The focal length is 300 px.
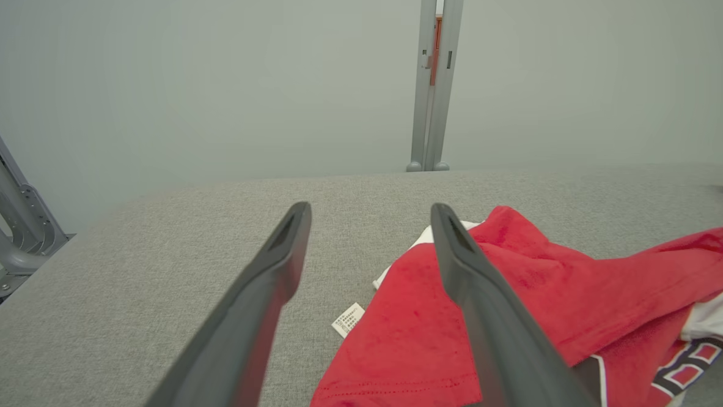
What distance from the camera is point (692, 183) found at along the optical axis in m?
0.41

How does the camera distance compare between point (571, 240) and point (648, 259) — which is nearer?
point (648, 259)

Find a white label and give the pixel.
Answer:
(348, 319)

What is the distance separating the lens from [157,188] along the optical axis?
0.74 m

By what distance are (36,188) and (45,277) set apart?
2.271 ft

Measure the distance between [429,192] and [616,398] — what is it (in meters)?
0.27

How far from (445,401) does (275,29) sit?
65.2 cm

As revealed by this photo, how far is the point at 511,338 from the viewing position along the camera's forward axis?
0.06m

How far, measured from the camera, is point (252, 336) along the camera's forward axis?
6.6cm

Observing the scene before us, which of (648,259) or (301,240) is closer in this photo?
(301,240)

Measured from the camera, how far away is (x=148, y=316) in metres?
0.24

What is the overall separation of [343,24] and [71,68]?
57.2 cm

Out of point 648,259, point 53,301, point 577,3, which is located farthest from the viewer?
point 577,3

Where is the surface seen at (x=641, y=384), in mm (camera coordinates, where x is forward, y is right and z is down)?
(152, 150, 97)

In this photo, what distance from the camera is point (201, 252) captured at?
299 millimetres

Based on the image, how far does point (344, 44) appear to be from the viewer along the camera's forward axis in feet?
1.97

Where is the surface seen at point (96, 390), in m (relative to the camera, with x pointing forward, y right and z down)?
(0.191, -0.176, 0.125)

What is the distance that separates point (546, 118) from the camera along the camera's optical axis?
702 mm
